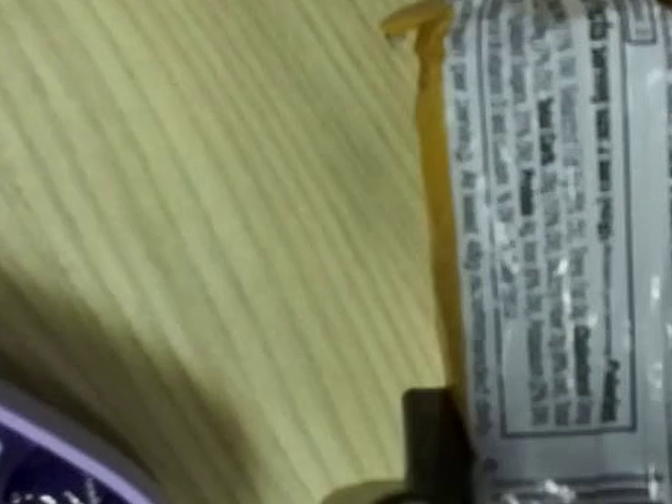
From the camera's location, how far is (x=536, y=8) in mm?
142

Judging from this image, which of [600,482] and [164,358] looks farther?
[164,358]

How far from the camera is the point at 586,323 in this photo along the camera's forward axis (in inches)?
5.60

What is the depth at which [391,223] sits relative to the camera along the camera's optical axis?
0.772 feet

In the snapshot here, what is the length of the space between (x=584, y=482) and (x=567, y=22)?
0.06 m

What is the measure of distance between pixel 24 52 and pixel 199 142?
1.55 inches

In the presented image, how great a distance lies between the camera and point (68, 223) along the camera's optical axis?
0.24 meters

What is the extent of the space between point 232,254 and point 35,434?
5.7cm

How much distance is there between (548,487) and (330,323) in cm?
10.1

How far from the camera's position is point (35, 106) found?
0.23 meters

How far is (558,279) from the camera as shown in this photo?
14.2cm

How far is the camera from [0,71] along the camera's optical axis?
0.23 metres

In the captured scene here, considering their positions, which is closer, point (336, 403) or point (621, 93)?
point (621, 93)

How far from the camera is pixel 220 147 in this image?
0.23 metres

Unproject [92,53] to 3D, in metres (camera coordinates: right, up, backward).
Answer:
(-0.050, 0.040, -0.225)

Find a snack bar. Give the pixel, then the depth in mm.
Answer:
[574,235], 141 mm

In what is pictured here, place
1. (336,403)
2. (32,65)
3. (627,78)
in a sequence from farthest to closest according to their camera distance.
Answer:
(336,403)
(32,65)
(627,78)

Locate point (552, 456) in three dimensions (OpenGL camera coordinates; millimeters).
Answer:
(30, -29, -146)
